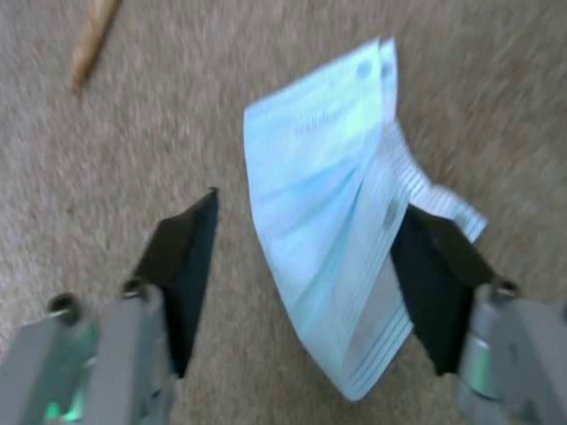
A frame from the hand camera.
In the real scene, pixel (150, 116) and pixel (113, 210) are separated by 5.6 cm, point to point.
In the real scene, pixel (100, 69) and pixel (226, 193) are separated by 12.9 cm, point to point.
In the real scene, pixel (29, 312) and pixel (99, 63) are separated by 15.3 cm, point to point.
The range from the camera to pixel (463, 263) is 9.0 cm.
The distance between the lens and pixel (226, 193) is 18.8 cm.
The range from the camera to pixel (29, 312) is 24.3 cm.
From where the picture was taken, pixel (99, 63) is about 23.2 cm away.
